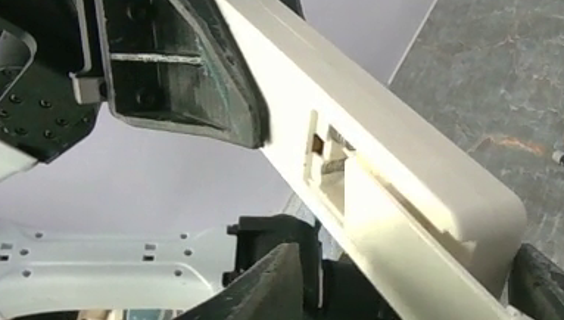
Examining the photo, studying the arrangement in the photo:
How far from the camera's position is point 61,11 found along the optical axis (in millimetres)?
337

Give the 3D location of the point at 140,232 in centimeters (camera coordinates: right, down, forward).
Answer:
(-17.6, 9.4, 87.0)

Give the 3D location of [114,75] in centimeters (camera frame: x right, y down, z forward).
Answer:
(-5.7, -2.9, 24.0)

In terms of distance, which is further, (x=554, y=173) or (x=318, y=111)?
(x=554, y=173)

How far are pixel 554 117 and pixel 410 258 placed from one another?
36.8cm

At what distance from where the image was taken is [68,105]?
35.3 cm

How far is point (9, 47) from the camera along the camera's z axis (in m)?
0.348

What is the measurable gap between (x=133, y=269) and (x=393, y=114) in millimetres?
401

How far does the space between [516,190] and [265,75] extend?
339 mm

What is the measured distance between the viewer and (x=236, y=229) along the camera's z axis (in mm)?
535

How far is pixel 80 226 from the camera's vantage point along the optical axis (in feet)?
2.805

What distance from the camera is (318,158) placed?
0.168m

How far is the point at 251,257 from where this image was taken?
52.3cm

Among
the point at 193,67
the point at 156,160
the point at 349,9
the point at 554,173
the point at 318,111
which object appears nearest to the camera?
the point at 318,111

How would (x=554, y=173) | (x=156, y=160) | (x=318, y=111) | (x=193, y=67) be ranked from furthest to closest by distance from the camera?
1. (x=156, y=160)
2. (x=554, y=173)
3. (x=193, y=67)
4. (x=318, y=111)

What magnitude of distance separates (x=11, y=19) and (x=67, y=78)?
3.4 cm

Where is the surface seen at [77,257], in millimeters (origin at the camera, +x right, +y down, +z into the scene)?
(-151, 74, 520)

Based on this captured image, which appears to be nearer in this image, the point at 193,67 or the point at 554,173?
the point at 193,67

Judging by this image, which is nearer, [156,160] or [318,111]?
[318,111]

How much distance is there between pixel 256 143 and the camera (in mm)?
187

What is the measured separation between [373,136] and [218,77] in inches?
2.80

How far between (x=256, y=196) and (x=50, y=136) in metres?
0.509

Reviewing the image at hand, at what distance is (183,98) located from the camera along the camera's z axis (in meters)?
0.231
